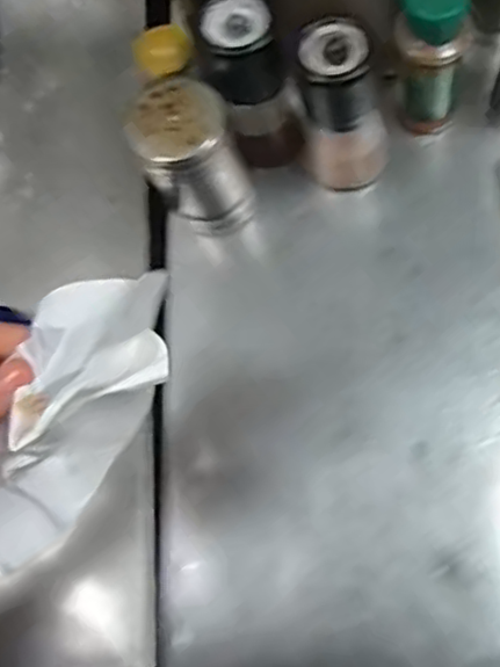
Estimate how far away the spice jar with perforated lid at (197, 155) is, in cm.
49.7
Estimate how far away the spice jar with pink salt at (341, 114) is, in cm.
49.4
